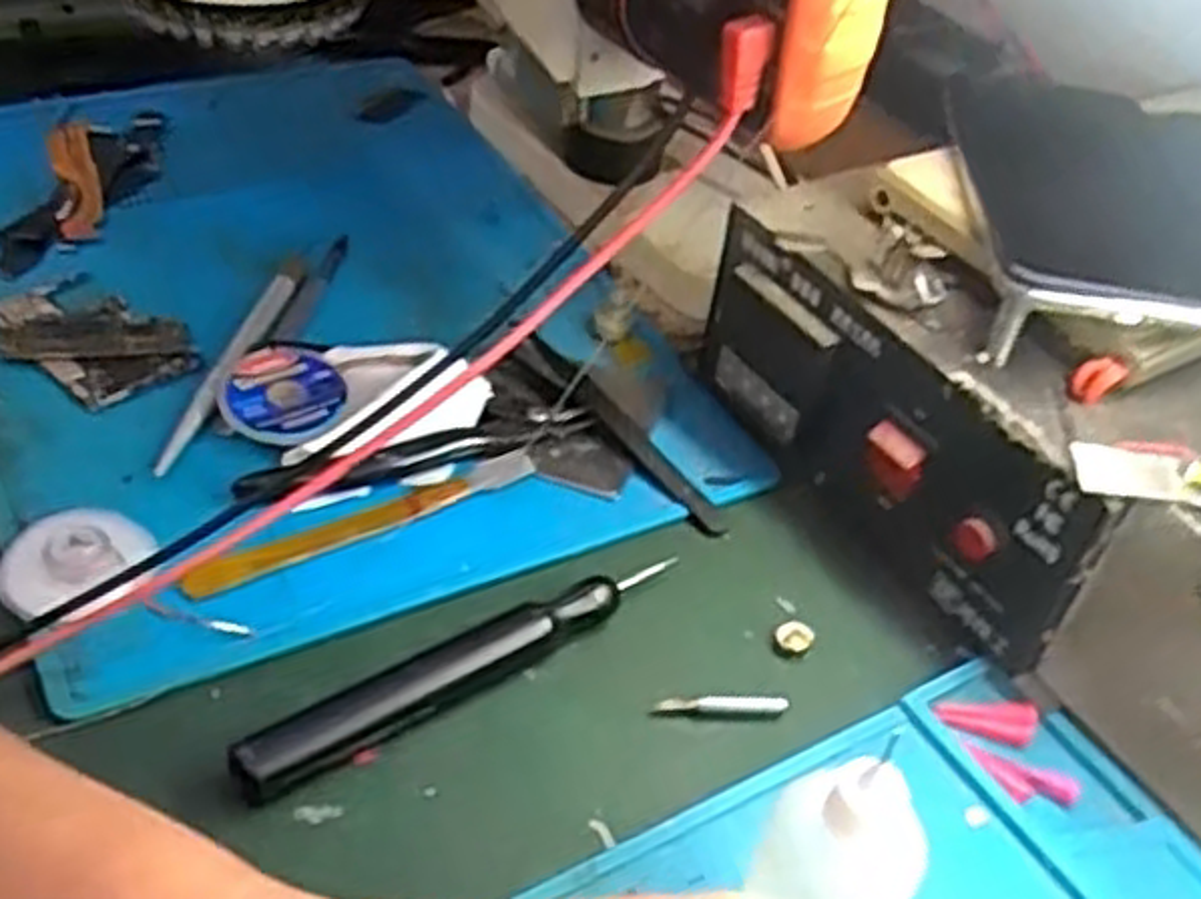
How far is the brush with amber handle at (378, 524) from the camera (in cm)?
41.3
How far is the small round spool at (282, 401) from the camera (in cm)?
44.0
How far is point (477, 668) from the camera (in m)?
0.358
